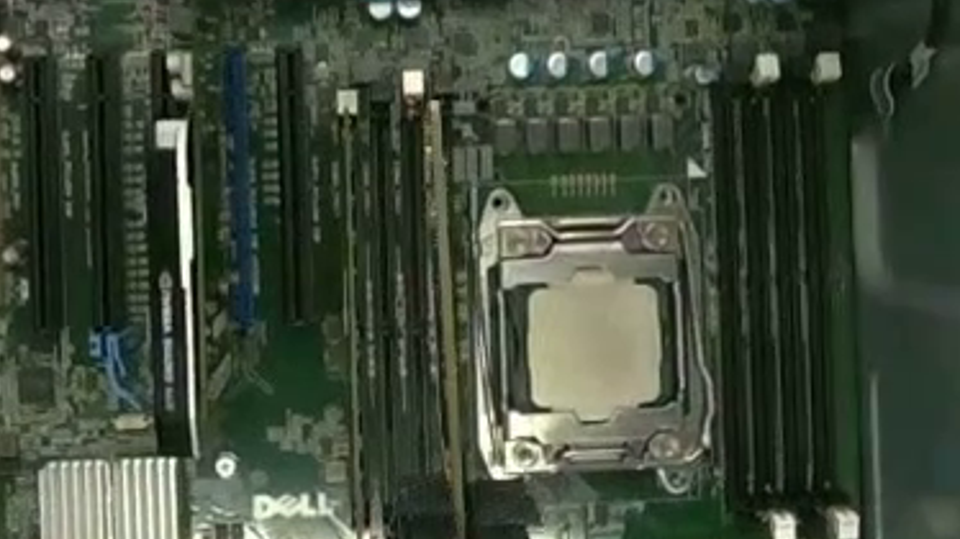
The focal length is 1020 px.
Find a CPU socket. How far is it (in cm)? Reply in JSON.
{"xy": [591, 376], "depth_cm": 33.1}
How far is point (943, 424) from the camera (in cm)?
29.6
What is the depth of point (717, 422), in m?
0.34
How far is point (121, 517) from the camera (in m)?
0.32
